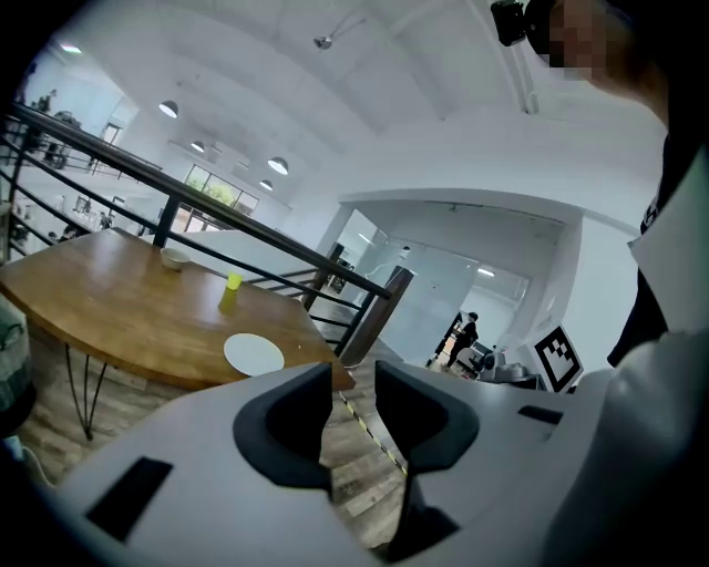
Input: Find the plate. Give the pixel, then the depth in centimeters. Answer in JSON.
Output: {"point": [253, 353], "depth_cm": 39}
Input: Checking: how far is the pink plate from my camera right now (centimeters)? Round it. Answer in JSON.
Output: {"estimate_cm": null}
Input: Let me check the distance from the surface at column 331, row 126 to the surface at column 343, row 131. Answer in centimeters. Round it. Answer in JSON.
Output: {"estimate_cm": 29}
